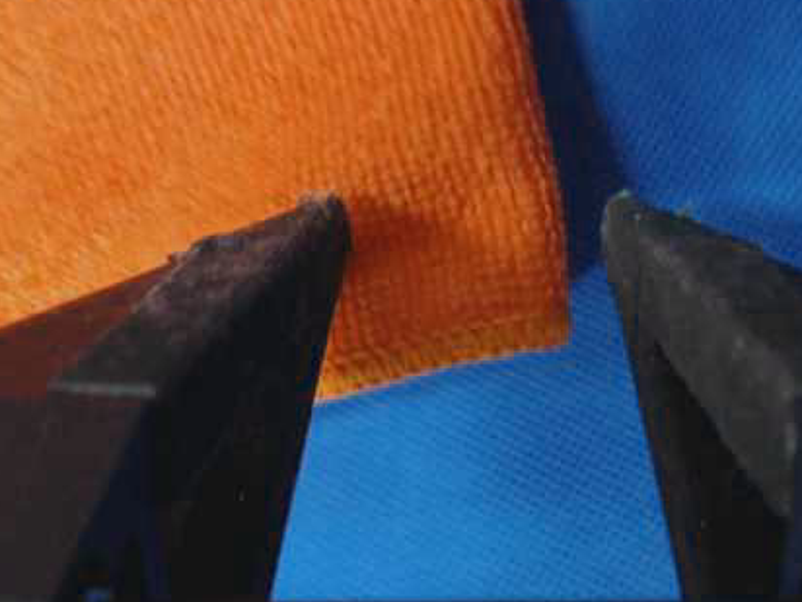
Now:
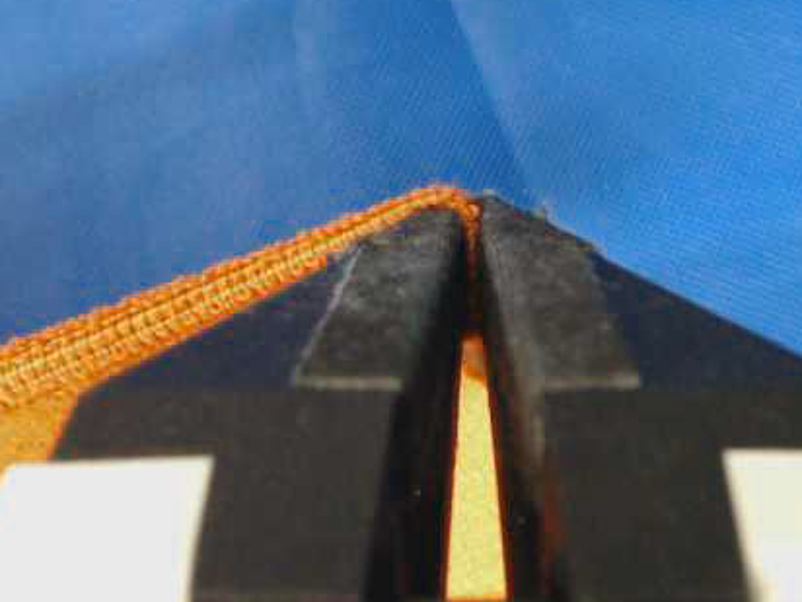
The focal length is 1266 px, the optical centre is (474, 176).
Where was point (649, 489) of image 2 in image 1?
on the gripper
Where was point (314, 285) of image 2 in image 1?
on the gripper
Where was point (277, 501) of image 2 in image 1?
on the gripper
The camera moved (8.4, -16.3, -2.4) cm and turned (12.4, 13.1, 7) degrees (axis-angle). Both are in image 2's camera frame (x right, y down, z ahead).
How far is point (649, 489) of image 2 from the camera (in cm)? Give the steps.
Same point in image 1: it moves with the camera, so can't triangulate
Depth: about 7.5 cm
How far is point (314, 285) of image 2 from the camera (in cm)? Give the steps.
Same point in image 1: it moves with the camera, so can't triangulate
Depth: about 11.0 cm
